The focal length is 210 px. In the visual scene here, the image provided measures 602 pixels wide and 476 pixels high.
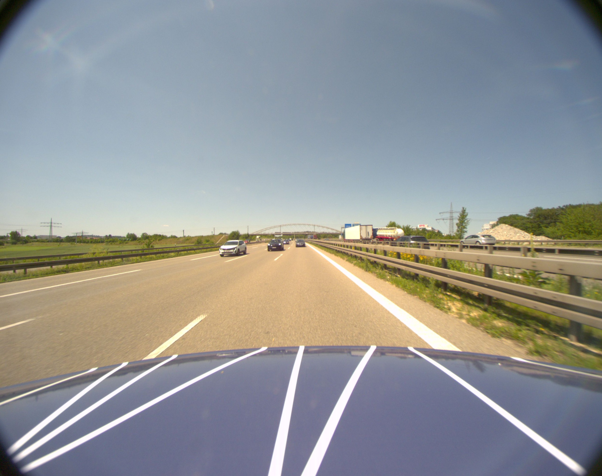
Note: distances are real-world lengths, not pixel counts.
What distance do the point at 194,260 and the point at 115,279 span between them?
8300 millimetres

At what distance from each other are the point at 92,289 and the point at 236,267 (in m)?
6.43

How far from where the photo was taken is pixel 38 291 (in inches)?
320

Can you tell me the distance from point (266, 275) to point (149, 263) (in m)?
13.2

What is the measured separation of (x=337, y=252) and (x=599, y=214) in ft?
187

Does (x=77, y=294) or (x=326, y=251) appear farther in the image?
(x=326, y=251)

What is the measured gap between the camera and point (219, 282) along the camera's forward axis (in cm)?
852

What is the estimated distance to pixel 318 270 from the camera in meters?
10.8

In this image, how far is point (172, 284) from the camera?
333 inches

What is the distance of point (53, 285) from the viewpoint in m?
9.31

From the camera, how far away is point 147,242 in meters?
47.1

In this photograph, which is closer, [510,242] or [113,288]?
[113,288]

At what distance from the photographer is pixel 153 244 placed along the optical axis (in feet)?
157

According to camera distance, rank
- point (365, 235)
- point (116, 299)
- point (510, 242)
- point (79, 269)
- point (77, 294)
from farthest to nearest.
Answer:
point (365, 235)
point (510, 242)
point (79, 269)
point (77, 294)
point (116, 299)

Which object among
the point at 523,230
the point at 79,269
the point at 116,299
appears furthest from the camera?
the point at 523,230

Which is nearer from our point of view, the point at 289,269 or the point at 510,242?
the point at 289,269

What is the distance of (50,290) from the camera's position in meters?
8.17

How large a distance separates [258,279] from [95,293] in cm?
563

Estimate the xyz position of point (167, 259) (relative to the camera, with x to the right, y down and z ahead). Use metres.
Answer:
(-13.42, 1.91, 21.08)

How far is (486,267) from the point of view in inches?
158

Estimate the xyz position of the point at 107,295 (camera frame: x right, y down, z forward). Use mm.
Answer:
(-6479, 1835, 7038)

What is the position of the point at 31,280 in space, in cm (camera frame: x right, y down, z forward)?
(-1359, 202, 1063)

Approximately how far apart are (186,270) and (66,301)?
611cm
